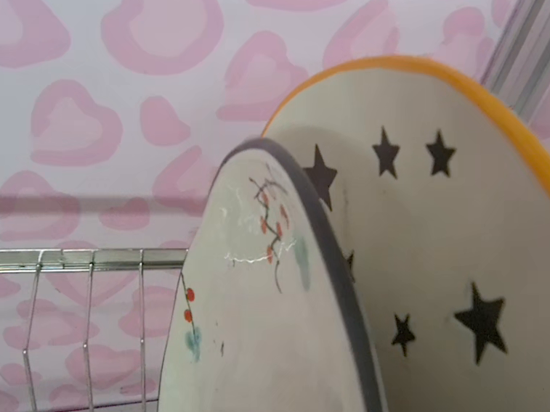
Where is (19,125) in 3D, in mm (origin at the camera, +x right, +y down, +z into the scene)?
(-165, -48, 323)

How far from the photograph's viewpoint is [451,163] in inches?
4.15

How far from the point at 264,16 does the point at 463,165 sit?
0.768 feet

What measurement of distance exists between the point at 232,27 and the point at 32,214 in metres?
0.198

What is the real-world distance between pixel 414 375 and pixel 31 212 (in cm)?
32.8

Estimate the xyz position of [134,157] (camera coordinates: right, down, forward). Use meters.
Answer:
(-0.100, -0.032, 0.353)

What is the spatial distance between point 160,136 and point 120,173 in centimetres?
4.2

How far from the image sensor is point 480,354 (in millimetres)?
99

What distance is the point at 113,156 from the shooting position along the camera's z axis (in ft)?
1.146

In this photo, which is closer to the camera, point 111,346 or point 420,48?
point 420,48

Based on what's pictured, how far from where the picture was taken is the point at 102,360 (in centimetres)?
49.1

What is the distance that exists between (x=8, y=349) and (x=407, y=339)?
17.33 inches

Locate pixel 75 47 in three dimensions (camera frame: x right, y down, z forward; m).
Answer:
(-0.119, -0.088, 0.299)

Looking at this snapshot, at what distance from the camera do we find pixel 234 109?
34.4 centimetres

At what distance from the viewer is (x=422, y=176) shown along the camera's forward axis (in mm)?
117

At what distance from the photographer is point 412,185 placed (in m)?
0.121

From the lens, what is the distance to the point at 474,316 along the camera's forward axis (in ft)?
0.330

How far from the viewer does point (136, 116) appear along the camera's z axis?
33.3 cm

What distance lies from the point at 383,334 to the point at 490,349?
1.61 inches
